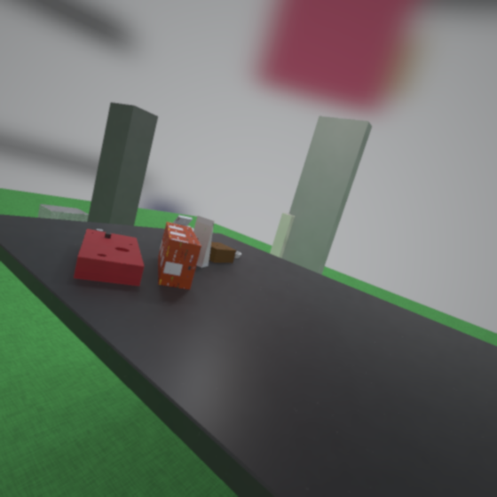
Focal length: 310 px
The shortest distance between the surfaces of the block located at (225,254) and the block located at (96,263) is 21.6 cm.
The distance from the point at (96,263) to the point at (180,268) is 14.7 cm.
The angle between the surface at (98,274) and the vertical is 0°.
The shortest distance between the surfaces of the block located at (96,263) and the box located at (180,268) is 3.5 cm.
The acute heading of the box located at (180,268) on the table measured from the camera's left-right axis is 73°.
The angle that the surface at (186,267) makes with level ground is 90°.
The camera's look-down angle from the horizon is 10°.
